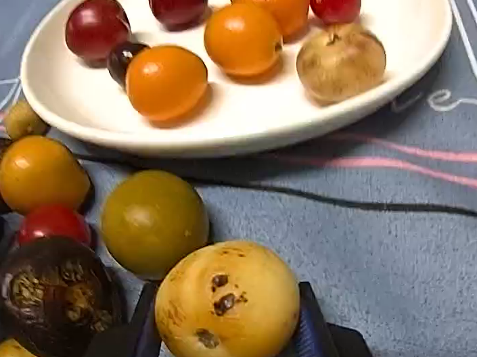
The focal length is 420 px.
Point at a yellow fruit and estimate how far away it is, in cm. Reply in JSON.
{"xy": [226, 311], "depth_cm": 9.7}
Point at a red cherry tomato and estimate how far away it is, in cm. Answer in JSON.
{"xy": [335, 0], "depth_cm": 21.2}
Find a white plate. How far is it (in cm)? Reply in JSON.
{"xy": [406, 9], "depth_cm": 21.4}
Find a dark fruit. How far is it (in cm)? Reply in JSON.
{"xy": [57, 293], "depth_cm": 11.9}
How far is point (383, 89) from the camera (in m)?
0.147
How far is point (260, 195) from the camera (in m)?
0.164
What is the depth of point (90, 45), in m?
0.227
